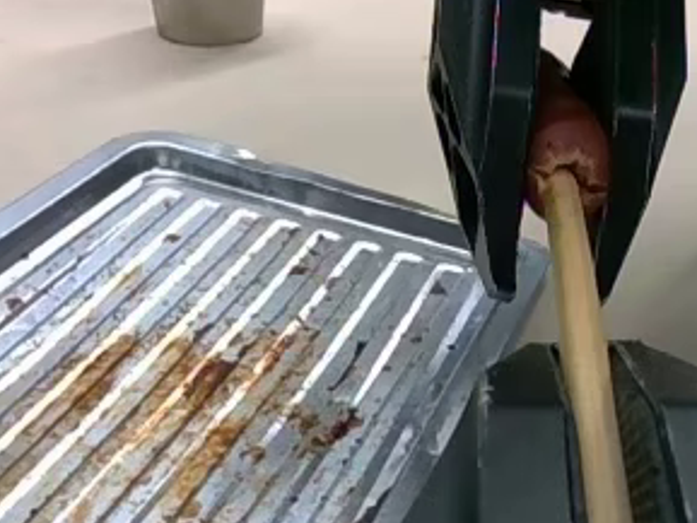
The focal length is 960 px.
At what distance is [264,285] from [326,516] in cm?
8.7

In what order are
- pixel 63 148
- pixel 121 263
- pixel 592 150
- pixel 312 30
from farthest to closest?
pixel 312 30, pixel 63 148, pixel 121 263, pixel 592 150

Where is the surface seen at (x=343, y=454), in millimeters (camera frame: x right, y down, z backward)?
(-1, 42, -207)

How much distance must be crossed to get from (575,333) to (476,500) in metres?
0.040

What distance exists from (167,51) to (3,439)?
263mm

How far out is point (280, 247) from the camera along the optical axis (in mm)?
281

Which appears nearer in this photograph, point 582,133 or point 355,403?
point 582,133

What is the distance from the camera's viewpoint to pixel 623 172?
0.146 metres

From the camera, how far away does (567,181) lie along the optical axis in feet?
0.487

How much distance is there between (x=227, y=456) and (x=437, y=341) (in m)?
0.063

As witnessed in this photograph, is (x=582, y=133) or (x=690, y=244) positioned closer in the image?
(x=582, y=133)

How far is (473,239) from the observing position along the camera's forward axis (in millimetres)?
165

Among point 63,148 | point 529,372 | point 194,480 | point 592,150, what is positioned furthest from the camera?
point 63,148

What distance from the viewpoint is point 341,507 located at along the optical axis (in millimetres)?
193

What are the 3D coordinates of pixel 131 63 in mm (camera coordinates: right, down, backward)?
(-90, -83, -430)

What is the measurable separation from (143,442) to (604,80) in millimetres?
124

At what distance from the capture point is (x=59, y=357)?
0.779 ft

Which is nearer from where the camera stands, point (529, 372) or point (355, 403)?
point (529, 372)

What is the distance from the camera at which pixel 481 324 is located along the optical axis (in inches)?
9.73

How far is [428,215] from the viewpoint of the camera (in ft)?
0.940

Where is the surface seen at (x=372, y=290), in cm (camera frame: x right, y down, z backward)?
(0.7, 0.8, -26.2)

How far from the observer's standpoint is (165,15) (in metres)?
0.449

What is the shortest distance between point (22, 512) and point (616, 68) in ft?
0.462
